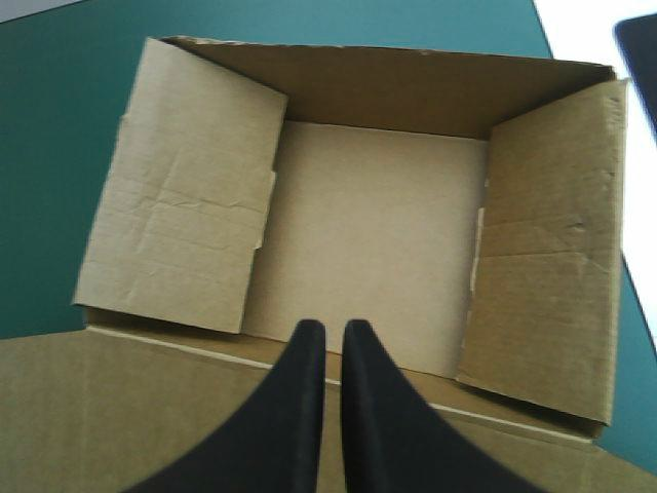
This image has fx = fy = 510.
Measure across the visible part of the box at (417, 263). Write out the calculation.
Real size ≈ 27.6 cm
Opposite edges: (84, 263), (619, 264)
Size in the image = √((619 - 84)² + (264 - 263)²) = 535 px
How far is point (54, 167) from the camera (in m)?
0.449
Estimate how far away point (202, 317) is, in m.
0.313
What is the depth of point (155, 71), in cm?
30.9
